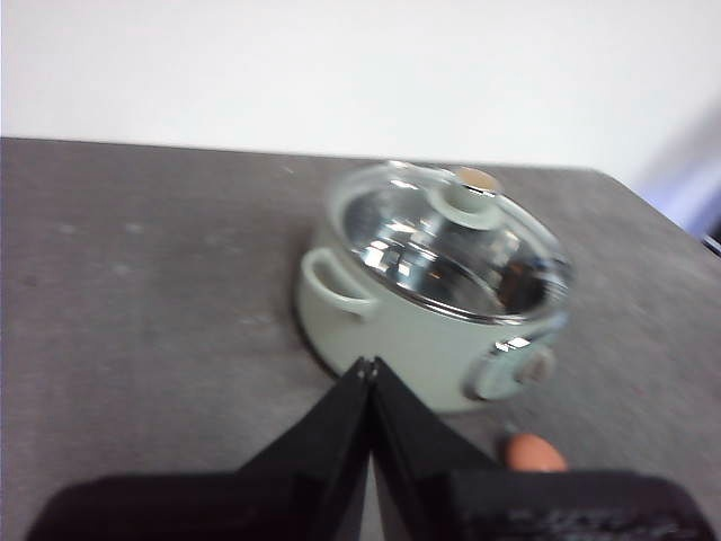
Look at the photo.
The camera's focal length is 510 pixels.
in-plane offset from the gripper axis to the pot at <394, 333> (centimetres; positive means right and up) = 2.0, -10.9
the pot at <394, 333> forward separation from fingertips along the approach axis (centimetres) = 23.5
